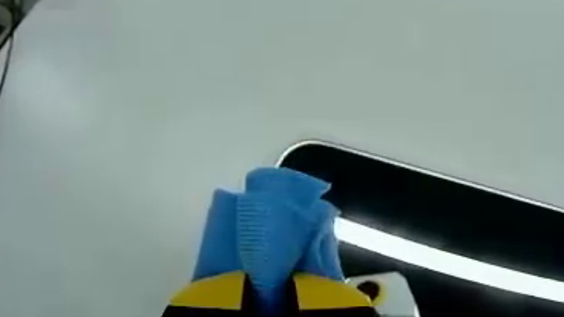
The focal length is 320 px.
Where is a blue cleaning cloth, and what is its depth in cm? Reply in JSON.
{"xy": [270, 230], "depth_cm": 10.8}
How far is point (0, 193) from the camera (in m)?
0.24
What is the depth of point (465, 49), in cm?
15.5
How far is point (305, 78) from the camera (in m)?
0.18
